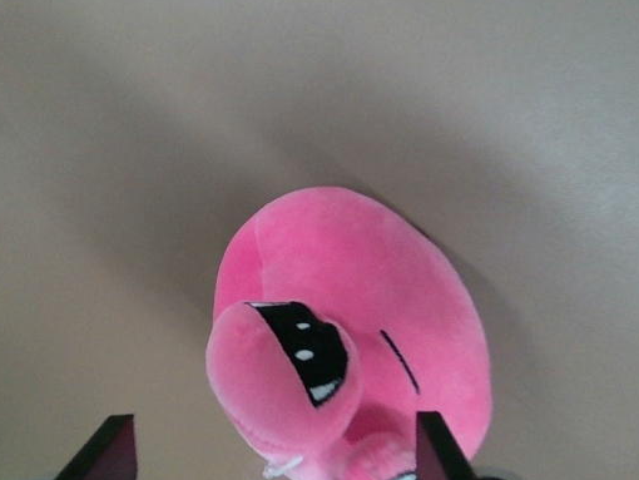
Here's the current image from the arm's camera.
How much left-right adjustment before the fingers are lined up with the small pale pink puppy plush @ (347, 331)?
3.1 cm right
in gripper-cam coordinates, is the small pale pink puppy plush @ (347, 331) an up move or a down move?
up
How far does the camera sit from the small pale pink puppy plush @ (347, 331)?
23.1 cm
